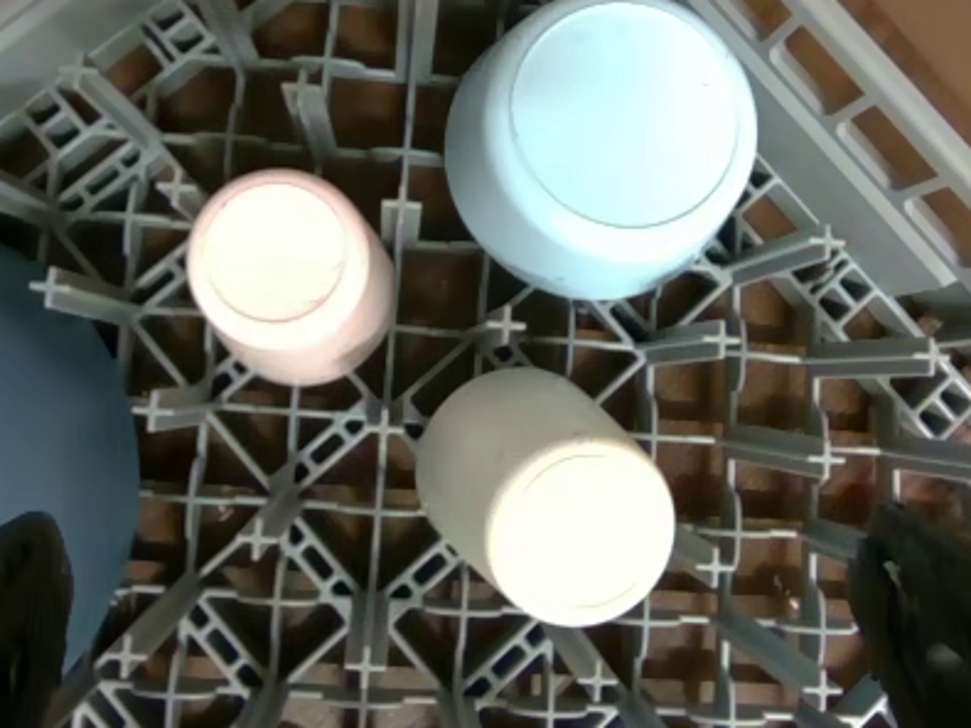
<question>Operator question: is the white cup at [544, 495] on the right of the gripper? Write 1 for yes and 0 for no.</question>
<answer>1</answer>
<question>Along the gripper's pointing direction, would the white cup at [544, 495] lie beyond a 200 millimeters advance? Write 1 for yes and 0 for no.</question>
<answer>0</answer>
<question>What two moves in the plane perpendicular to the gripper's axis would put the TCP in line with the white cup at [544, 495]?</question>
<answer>right 27 millimeters and down 77 millimeters</answer>
